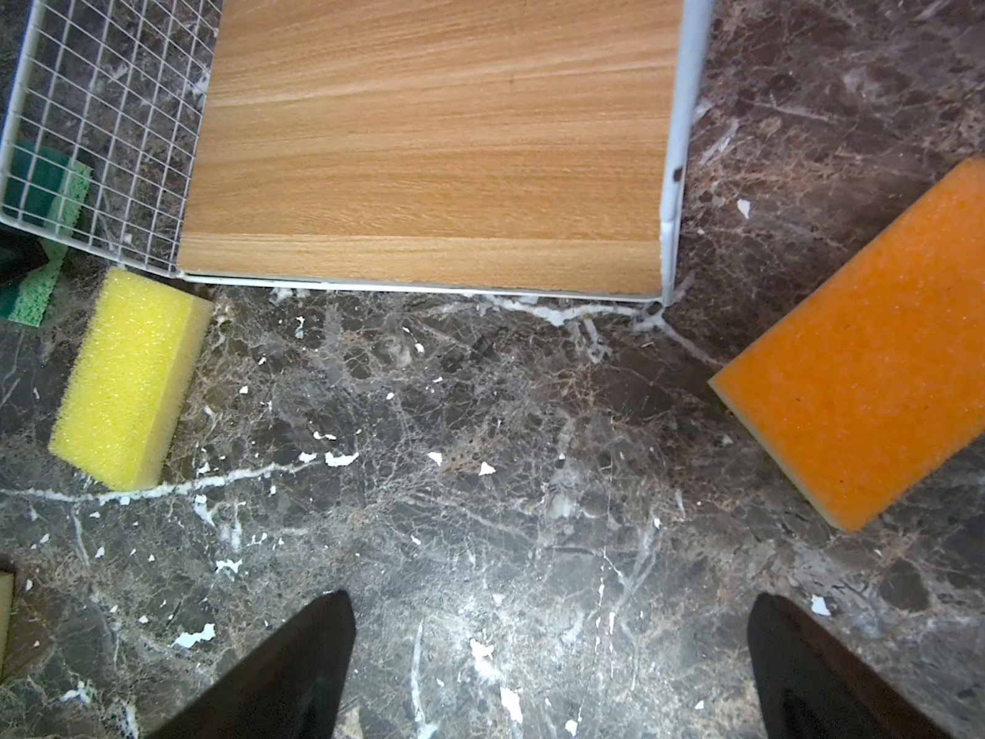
Reading the picture like a line of English text, which of the orange rectangular foam sponge near x=972, y=301 or the yellow sponge near x=140, y=350 would you reach last? Return JSON. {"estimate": "the orange rectangular foam sponge"}
If they were exactly equal in size, which would fill more of the frame: the orange rectangular foam sponge near x=972, y=301 or the yellow sponge near x=140, y=350? Return JSON. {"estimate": "the orange rectangular foam sponge"}
Imagine arms parked at each side of the frame. Which arm, left or right, would need to stretch more to reach the yellow sponge near x=140, y=350? Return JSON. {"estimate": "right"}
